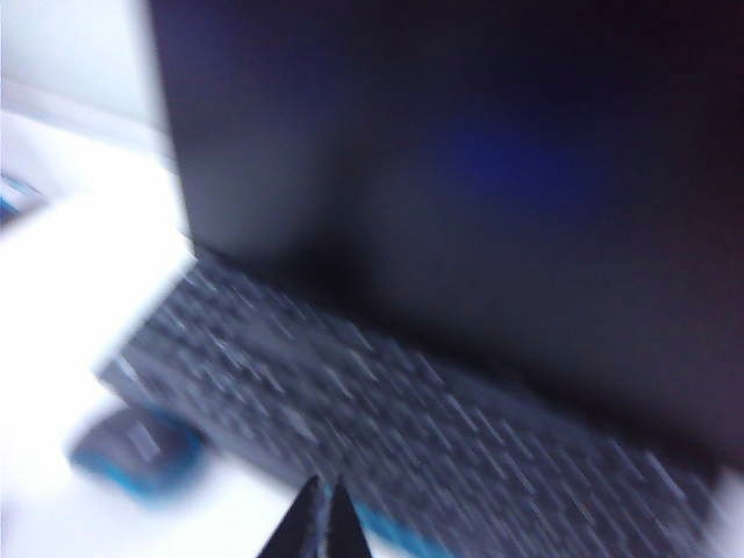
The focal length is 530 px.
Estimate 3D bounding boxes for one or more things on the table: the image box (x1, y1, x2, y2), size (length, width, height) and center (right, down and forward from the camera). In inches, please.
1. black computer mouse: [70, 408, 202, 498]; [2.9, 1.9, 1.4]; [-6.1, 4.6, 14.1] in

